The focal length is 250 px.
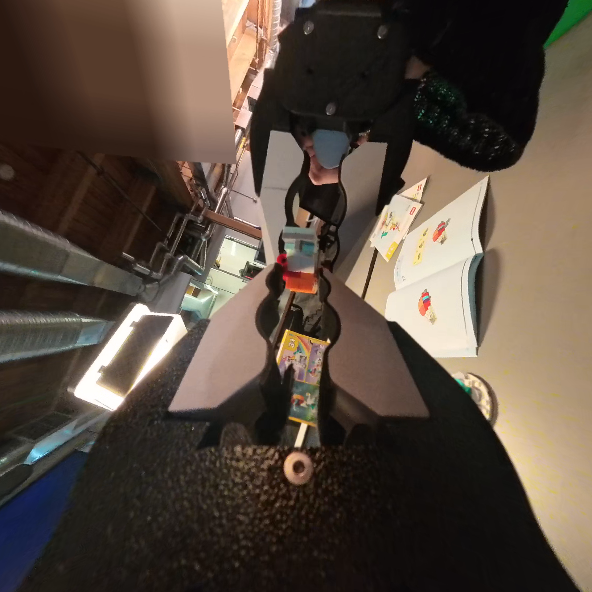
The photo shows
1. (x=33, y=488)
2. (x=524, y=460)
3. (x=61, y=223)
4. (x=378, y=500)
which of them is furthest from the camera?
(x=61, y=223)

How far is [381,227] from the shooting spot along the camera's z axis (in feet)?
2.085

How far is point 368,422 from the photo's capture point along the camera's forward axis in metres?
0.063

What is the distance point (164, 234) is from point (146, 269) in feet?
4.025

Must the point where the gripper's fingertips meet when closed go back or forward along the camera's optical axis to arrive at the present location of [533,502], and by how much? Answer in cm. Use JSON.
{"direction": "forward", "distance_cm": 2.6}

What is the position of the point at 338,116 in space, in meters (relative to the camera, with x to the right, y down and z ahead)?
(0.025, -0.104, 0.143)

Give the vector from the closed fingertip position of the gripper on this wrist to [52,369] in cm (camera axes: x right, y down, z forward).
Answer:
(-325.3, 100.2, 316.7)

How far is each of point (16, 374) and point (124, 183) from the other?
280.9 centimetres

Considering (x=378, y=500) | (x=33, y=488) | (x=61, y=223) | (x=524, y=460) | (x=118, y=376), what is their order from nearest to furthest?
(x=378, y=500), (x=524, y=460), (x=118, y=376), (x=33, y=488), (x=61, y=223)

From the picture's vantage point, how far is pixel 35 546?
1190 mm

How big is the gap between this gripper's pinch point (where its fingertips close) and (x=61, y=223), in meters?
3.583

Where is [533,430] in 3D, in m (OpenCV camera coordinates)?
(0.184, 0.104, 0.193)

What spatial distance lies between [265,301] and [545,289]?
0.261m

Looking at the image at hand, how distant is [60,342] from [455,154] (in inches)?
141.89

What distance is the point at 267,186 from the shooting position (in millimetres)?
162

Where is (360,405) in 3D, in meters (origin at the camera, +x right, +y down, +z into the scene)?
(0.017, 0.029, 0.066)

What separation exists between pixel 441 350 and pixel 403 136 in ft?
0.847

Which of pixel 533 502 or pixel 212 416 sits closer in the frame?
pixel 212 416

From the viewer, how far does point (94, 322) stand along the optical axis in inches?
121.04

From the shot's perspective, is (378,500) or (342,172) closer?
(378,500)

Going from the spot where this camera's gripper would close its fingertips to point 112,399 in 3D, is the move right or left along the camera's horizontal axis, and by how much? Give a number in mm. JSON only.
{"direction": "left", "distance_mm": 339}

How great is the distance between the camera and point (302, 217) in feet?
9.479

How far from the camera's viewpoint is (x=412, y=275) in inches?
16.58

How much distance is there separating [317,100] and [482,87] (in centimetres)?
12.6

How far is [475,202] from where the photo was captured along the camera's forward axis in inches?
13.23

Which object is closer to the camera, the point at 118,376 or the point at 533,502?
the point at 533,502

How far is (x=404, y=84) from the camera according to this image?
13.7 cm
